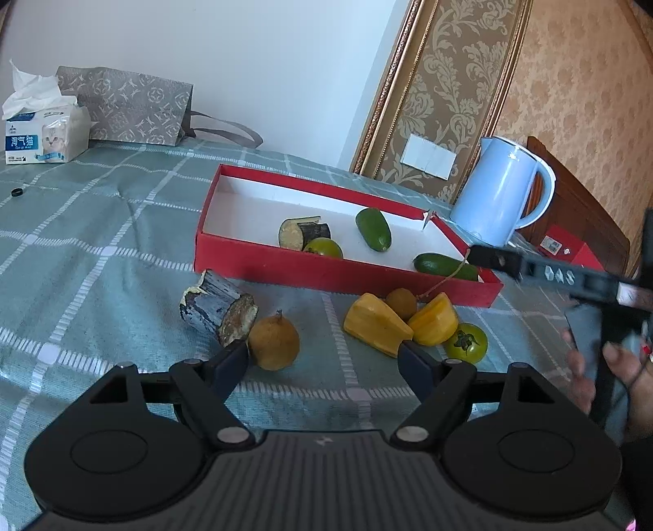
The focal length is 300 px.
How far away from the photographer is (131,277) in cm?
18.3

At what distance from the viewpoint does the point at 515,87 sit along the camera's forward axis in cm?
75.6

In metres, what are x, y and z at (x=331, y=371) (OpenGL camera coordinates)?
(0.005, -0.060, -0.179)

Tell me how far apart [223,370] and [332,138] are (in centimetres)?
80.9

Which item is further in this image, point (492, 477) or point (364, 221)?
point (364, 221)

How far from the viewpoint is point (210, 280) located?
16.4cm

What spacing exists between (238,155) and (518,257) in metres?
0.506

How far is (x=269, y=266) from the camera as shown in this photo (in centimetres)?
22.0

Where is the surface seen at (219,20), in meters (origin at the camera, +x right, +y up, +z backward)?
(-0.264, 0.641, -0.548)

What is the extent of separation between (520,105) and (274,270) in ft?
3.624

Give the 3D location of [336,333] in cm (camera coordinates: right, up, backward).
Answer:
(0.9, -4.3, -21.0)

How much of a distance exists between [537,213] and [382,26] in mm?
643

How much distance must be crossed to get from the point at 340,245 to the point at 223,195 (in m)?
0.151

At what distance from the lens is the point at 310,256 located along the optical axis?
0.724ft

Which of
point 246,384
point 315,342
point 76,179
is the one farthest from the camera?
point 76,179

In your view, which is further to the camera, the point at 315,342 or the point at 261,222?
the point at 261,222

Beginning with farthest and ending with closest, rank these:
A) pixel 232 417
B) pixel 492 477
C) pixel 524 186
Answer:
pixel 524 186, pixel 232 417, pixel 492 477

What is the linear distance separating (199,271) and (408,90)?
2.423 feet

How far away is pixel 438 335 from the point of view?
211mm

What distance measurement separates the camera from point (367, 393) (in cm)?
17.1

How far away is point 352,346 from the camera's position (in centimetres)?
20.4

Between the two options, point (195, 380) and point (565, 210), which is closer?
point (195, 380)

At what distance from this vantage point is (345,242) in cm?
33.8
